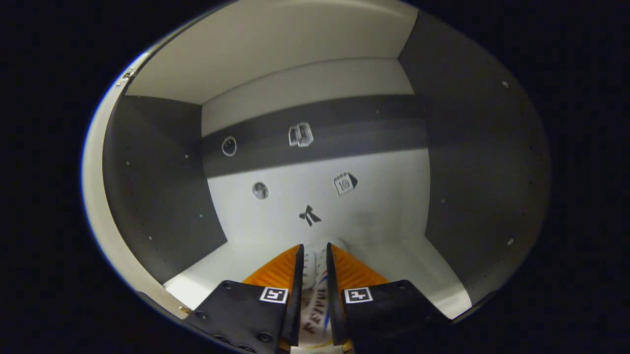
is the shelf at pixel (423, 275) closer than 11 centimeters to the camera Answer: No.
